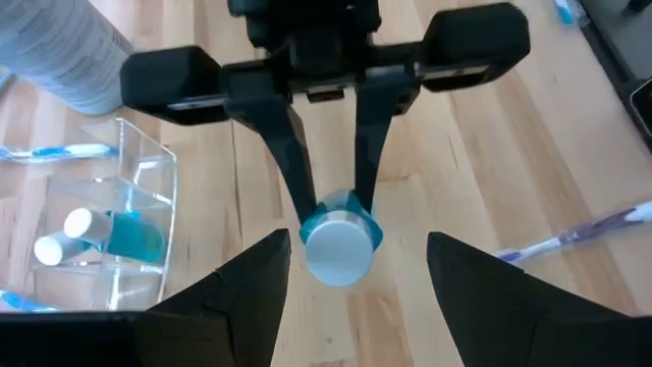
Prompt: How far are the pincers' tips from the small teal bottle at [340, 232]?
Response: 0.3 inches.

